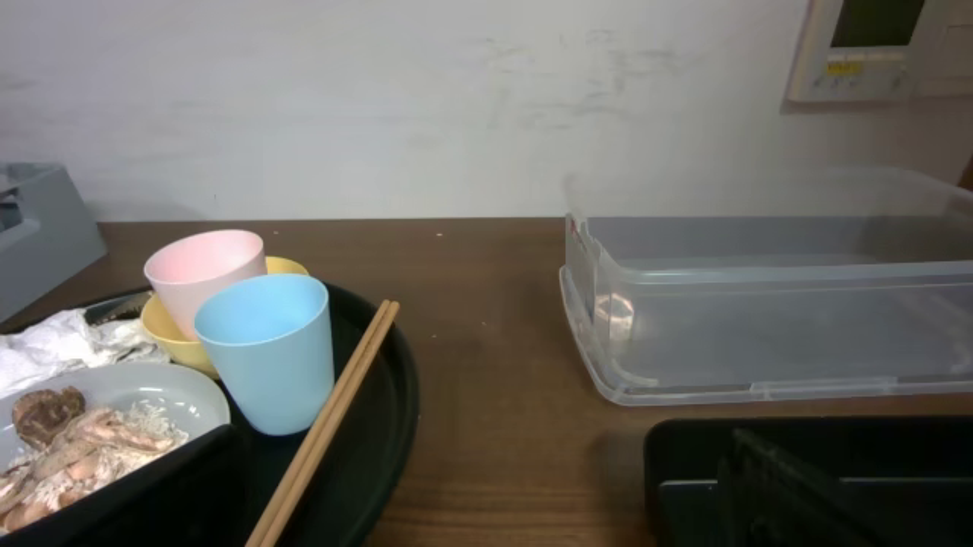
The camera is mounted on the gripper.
**Question:** To slide the bowl located at x=184, y=348 toward the centre of the photo, which side of it should I push, left or right?
**Answer:** left

**Question:** Turning the camera which way, left or right, would fail to move the light-blue cup toward the centre of the frame?
**Answer:** right

**Question:** If the light-blue cup were reflected across the gripper in the camera view, which side of the gripper would it end up on, right or left?
**Answer:** right

